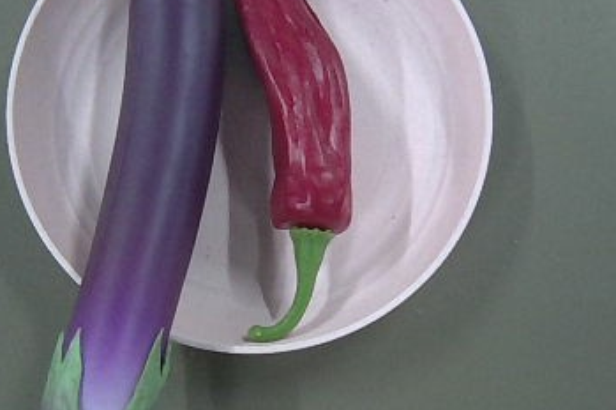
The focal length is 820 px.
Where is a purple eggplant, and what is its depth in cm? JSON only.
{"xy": [108, 372], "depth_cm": 28.0}
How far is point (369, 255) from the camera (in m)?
0.355
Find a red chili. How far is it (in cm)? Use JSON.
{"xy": [292, 48], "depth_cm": 33.1}
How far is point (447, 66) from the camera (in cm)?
35.6
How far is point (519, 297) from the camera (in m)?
0.362
